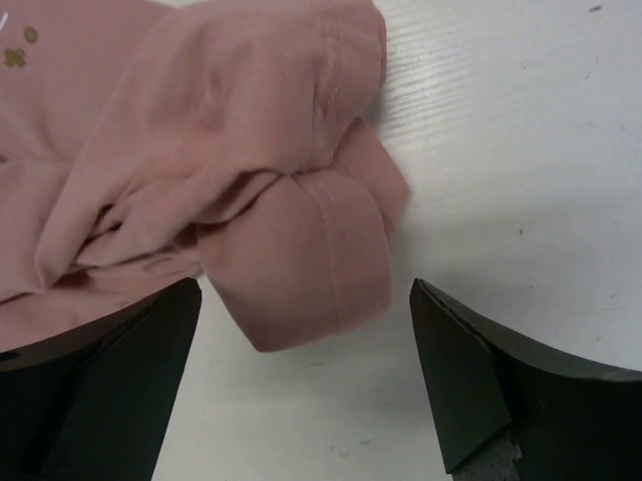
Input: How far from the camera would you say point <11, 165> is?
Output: 19.3 cm
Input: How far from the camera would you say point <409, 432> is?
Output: 21.1 cm
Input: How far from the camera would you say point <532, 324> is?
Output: 19.0 cm
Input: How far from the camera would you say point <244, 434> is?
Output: 22.8 cm
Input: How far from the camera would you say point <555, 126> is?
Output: 17.3 cm
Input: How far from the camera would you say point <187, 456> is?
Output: 23.7 cm
